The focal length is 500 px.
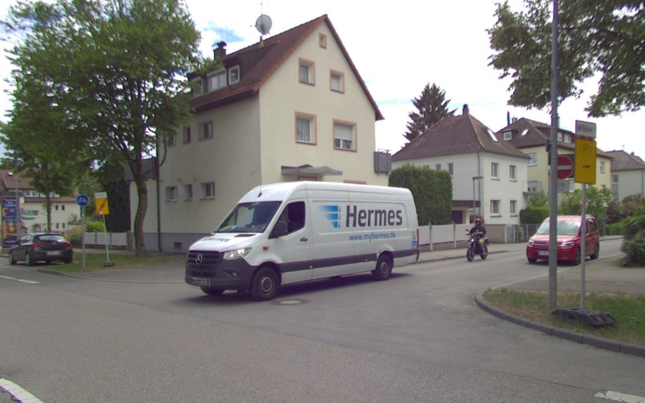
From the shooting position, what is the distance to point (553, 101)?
25.8 ft

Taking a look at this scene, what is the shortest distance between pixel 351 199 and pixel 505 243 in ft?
71.3

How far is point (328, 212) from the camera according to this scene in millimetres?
12051

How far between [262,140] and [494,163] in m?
22.0

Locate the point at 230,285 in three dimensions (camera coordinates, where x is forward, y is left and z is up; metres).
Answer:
(9.94, 1.82, -1.62)

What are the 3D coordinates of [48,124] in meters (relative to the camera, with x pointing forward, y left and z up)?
(18.75, 9.90, 2.70)

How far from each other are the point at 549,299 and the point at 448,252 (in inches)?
622

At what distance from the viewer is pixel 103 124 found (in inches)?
741

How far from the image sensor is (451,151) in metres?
37.7

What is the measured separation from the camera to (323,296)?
11119 mm

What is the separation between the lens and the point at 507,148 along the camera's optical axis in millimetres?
40127

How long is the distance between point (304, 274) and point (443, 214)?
19973 mm

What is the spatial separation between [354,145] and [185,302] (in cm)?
1673

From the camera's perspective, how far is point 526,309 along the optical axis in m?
7.84

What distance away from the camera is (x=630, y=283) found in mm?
11069

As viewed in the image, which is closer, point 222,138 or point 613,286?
point 613,286

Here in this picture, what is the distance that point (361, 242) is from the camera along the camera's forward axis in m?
12.9

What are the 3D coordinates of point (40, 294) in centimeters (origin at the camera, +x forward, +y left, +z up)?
(1251, 688, -223)

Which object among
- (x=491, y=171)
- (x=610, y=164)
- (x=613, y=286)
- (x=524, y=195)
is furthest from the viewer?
(x=610, y=164)

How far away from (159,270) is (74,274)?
290cm

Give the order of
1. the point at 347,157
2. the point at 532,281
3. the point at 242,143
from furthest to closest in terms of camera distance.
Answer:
the point at 347,157 → the point at 242,143 → the point at 532,281

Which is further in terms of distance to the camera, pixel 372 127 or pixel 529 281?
pixel 372 127

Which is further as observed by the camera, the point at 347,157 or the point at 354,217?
the point at 347,157
